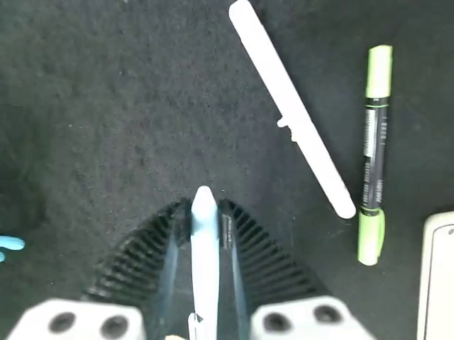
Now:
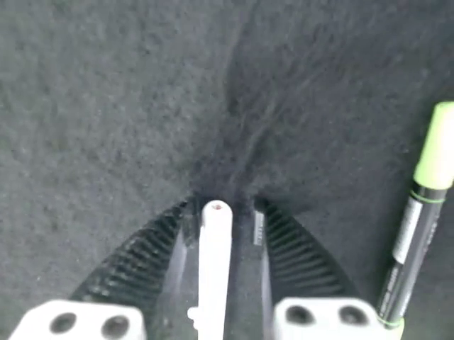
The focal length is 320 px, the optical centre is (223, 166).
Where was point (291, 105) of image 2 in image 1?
[291, 57]
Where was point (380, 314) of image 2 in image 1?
[364, 204]
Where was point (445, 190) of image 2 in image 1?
[386, 98]
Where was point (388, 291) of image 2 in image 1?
[366, 183]
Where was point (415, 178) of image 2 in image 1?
[367, 96]
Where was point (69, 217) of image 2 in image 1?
[154, 150]
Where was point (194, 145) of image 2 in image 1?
[235, 89]
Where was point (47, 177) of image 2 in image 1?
[144, 120]
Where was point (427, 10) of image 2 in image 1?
out of view
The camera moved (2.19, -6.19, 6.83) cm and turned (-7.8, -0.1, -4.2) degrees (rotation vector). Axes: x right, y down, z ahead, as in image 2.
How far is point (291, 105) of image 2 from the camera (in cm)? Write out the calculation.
Match in image 1: (291, 57)
Lens distortion: small
Corrected for the turn = (291, 57) rotated by (7.8, 0.1, 4.2) degrees = (305, 11)
Disparity in y = 11 - 105 = -94 px
Pixels from centre = 11 - 166 = -155 px
Depth = (focal length * move down - pixels from centre * move ahead) / disparity = (320 * (-6.19) - (-155) * 6.83) / (-94) = (-1980.8 - (-1058.65)) / (-94) = -922.15 / (-94) = 9.8 cm
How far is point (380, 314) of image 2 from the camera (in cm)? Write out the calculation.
Match in image 1: (364, 204)
Lens distortion: small
Corrected for the turn = (364, 204) rotated by (7.8, 0.1, 4.2) degrees = (362, 170)
Disparity in y = 170 - 314 = -144 px
Pixels from centre = 170 - 166 = 4 px
Depth = (focal length * move down - pixels from centre * move ahead) / disparity = (320 * (-6.19) - 4 * 6.83) / (-144) = (-1980.8 - 27.32) / (-144) = -2008.12 / (-144) = 13.9 cm
